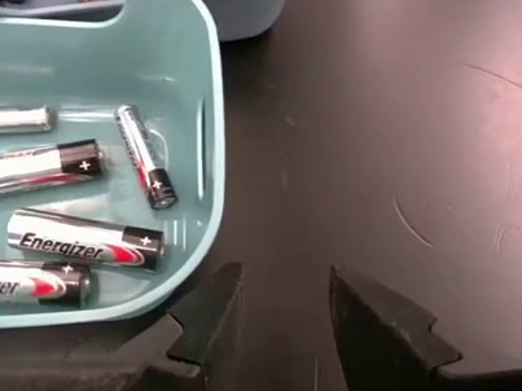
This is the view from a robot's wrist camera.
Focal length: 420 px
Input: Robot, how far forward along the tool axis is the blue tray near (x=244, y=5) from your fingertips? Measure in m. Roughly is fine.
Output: 0.10 m
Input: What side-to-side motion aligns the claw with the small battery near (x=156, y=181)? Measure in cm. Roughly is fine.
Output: left by 4 cm
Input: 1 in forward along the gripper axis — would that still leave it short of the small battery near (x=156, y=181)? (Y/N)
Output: Y
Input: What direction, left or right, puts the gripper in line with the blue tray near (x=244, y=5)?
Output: left
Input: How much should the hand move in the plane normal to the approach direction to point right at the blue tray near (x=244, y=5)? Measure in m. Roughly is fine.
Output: left by 0.01 m, up by 0.08 m
